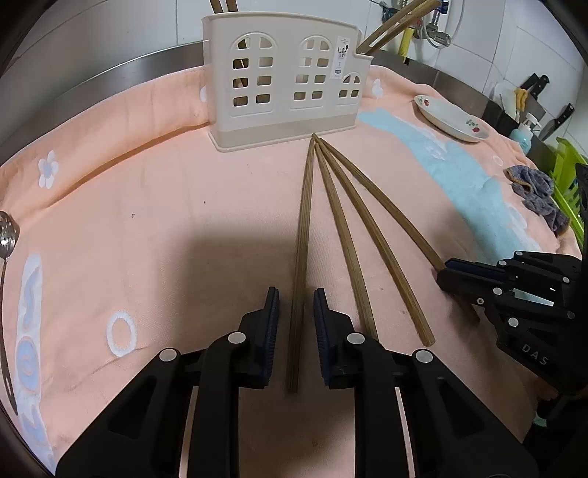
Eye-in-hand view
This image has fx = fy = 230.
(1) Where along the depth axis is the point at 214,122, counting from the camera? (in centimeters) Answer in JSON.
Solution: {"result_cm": 19.6}
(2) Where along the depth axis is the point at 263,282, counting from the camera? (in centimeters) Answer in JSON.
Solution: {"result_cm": 13.1}
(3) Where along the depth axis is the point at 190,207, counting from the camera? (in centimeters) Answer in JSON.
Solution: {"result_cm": 16.3}
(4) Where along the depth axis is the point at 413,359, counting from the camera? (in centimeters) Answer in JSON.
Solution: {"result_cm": 6.2}
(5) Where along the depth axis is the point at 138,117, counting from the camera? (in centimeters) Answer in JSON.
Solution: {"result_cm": 18.3}
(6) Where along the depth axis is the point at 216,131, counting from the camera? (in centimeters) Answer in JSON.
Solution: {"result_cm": 20.2}
